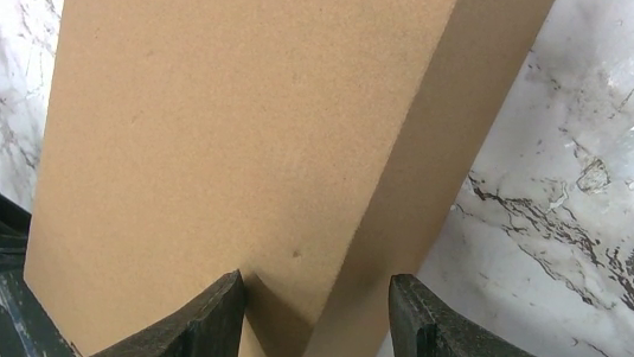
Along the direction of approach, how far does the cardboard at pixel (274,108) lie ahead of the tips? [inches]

1.2 in.

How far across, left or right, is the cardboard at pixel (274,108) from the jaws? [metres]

0.011 m to the left.

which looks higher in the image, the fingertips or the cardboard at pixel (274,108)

The cardboard at pixel (274,108).

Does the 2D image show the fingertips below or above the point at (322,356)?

Above.

